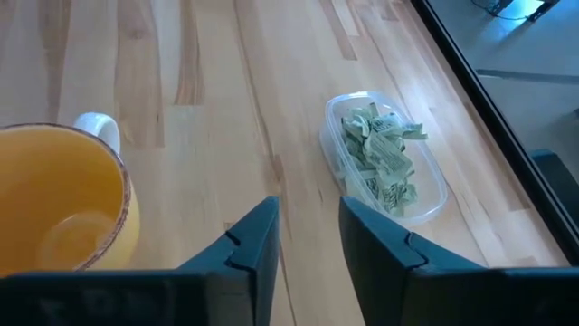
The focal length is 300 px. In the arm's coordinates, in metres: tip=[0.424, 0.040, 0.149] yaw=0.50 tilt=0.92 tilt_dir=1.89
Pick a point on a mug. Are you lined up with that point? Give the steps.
Mug: pixel (69, 208)
Where the gripper would land if it went straight down: (254, 280)
Offset right in the image ≈ -0.139 m
Offset up in the image ≈ 0.036 m
Image right, in the arm's axes = (cos(yaw), sin(yaw)) = (cos(0.50), sin(0.50)) = (0.878, 0.479)
Image up, in the arm's axes = (-sin(yaw), cos(yaw)) = (-0.479, 0.878)
Move = offset right · image right + offset up · image up = -0.139 · (0.878, 0.479) + 0.036 · (-0.479, 0.878) = (-0.139, -0.035) m
New position = tip + move = (0.424, 0.040) + (-0.139, -0.035) = (0.285, 0.005) m
Length of the move = √((-0.139)² + (-0.035)²) = 0.143 m
Lined up (within 0.02 m)? 0.143 ≥ 0.02, so no
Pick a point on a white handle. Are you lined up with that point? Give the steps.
White handle: pixel (97, 123)
Where the gripper would land if it went straight down: (254, 280)
Offset right in the image ≈ -0.116 m
Offset up in the image ≈ 0.073 m
Image right, in the arm's axes = (cos(yaw), sin(yaw)) = (cos(0.50), sin(0.50)) = (0.878, 0.479)
Image up, in the arm's axes = (-sin(yaw), cos(yaw)) = (-0.479, 0.878)
Move = offset right · image right + offset up · image up = -0.116 · (0.878, 0.479) + 0.073 · (-0.479, 0.878) = (-0.137, 0.009) m
New position = tip + move = (0.424, 0.040) + (-0.137, 0.009) = (0.287, 0.049) m
Length of the move = √((-0.137)² + 0.009²) = 0.137 m
Lined up (within 0.02 m)? 0.137 ≥ 0.02, so no
